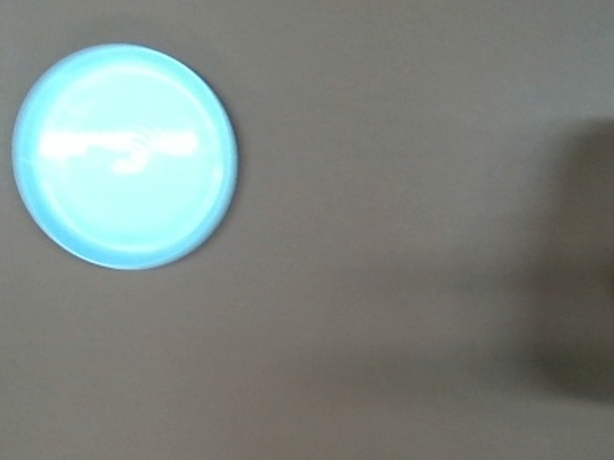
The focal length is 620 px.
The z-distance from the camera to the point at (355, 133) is 556 millimeters.
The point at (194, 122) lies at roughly 541 millimeters from the camera.
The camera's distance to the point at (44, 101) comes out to 529 millimeters.
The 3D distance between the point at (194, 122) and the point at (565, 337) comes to 386 millimeters.
